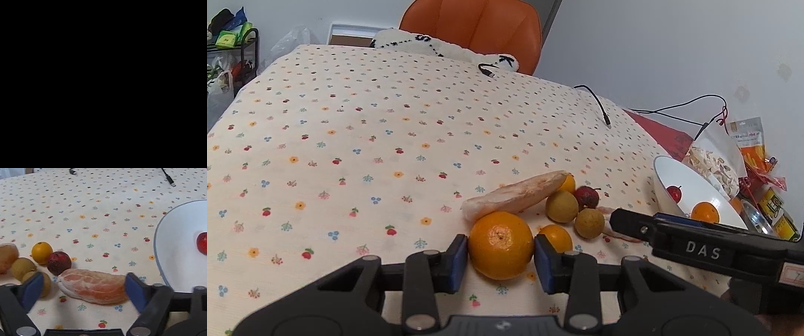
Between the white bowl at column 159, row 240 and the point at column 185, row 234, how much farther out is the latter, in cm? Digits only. 3.3
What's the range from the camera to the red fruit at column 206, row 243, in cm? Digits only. 19.3
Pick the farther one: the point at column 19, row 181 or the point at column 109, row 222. point at column 19, row 181
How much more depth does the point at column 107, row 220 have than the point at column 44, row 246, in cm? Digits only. 7.1
